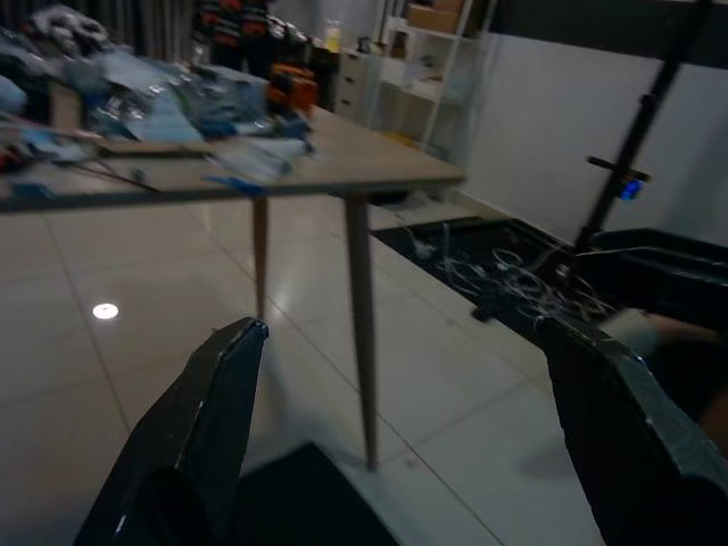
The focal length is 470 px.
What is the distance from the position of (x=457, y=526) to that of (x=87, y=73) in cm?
105.3

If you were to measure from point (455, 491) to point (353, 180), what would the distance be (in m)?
0.752

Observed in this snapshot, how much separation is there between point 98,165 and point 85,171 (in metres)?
0.022

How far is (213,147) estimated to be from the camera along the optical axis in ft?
2.101

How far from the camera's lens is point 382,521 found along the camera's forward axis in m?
0.932

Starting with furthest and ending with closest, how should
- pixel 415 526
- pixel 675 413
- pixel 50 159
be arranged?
1. pixel 415 526
2. pixel 50 159
3. pixel 675 413

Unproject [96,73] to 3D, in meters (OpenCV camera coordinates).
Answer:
(-0.405, -0.293, 0.691)

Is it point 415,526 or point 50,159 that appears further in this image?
point 415,526

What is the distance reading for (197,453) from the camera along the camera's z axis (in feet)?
0.227

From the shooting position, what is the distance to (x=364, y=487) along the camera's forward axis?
0.994 m

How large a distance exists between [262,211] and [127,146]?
610 mm

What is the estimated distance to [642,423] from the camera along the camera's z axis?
0.072 metres

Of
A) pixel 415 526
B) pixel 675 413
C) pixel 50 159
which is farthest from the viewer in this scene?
pixel 415 526

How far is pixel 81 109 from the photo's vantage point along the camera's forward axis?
0.642m

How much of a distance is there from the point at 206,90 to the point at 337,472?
2.678 ft

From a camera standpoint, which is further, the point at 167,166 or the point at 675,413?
the point at 167,166

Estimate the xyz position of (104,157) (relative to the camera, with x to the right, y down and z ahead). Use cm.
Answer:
(-31.8, -13.5, 55.8)

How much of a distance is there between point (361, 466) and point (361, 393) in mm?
216

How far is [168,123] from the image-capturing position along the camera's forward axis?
0.647m

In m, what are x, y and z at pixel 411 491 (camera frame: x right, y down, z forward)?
(0.095, 0.485, 1.006)

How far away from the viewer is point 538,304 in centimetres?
190.4

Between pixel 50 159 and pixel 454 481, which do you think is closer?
pixel 50 159

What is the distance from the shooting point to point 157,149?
1.954ft
